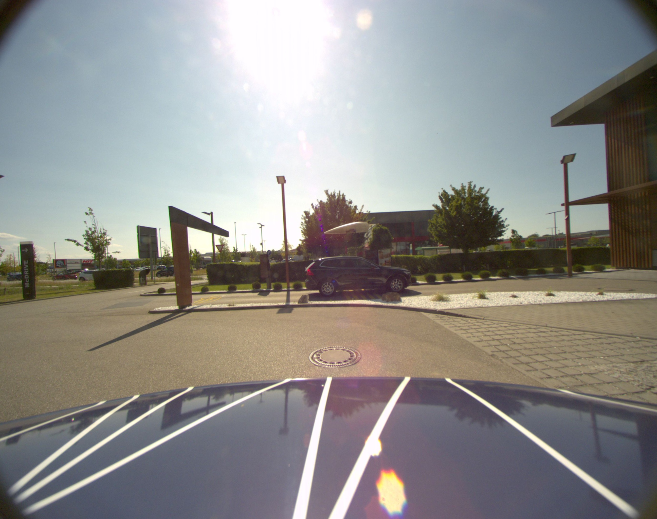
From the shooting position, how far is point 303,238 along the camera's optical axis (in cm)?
1607

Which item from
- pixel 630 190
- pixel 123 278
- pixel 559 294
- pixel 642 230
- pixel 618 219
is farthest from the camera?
pixel 123 278

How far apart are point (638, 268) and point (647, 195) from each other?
3547mm

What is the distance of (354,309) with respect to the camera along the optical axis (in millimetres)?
6980

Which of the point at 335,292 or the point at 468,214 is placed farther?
the point at 468,214

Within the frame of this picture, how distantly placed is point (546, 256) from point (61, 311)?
28.2 m

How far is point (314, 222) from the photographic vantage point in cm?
1640

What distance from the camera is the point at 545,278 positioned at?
11.8m

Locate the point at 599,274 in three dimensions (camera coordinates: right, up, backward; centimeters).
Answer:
(1392, -65, -1190)

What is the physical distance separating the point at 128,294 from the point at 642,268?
91.7ft

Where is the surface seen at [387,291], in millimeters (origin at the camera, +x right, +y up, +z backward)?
(2411, -1238, -9624)

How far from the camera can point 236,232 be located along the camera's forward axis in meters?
53.1

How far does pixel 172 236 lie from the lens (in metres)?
7.19

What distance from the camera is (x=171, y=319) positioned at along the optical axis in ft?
22.8

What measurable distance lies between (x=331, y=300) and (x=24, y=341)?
8.24 m

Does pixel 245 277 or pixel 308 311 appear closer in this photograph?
pixel 308 311

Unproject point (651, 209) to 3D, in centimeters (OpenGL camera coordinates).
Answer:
(1531, 247, -1099)

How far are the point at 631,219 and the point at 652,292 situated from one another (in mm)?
6974

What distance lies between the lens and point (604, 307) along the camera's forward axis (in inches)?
226

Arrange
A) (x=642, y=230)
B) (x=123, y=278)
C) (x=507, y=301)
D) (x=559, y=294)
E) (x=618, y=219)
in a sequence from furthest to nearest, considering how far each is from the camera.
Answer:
(x=123, y=278)
(x=618, y=219)
(x=642, y=230)
(x=559, y=294)
(x=507, y=301)

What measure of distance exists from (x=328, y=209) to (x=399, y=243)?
54126 millimetres

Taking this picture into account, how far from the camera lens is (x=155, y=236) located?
26693 millimetres

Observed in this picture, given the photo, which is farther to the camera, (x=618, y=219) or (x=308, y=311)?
(x=618, y=219)
